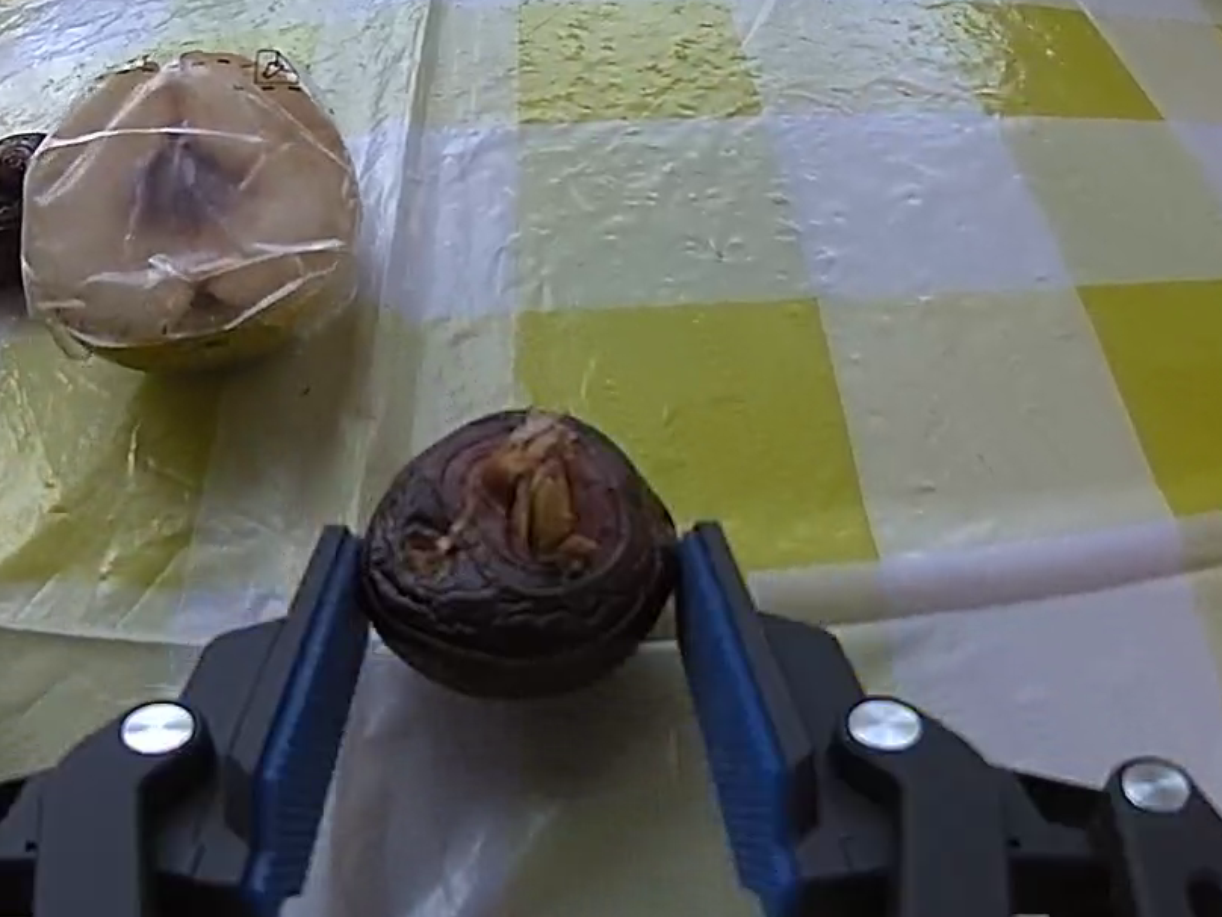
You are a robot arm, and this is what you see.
When the yellow-checked plastic cloth at (894, 12) is dragged toward the photo's centre, which side of it trails, right or left?
=> right
To bring the yellow-checked plastic cloth at (894, 12) to the middle of the view, should the image content be dragged right or left?
=> left
